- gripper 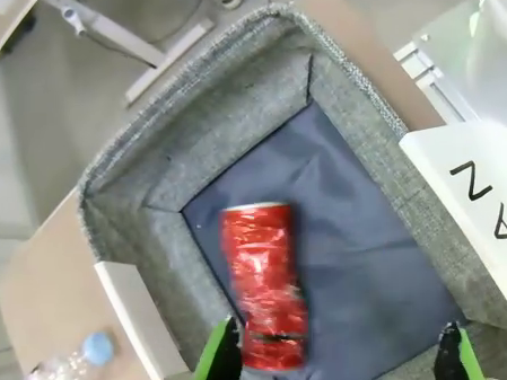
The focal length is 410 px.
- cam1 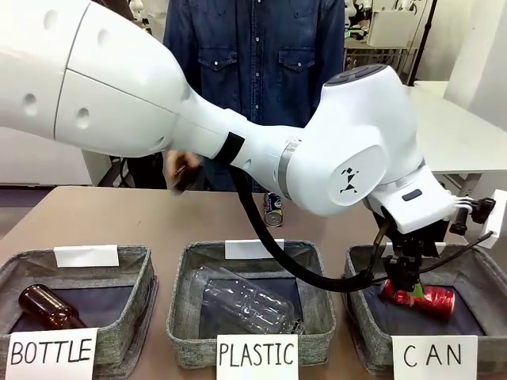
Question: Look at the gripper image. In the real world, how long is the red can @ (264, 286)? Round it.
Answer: 5 inches.

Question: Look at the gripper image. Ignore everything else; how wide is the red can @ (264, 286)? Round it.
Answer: 2 inches.

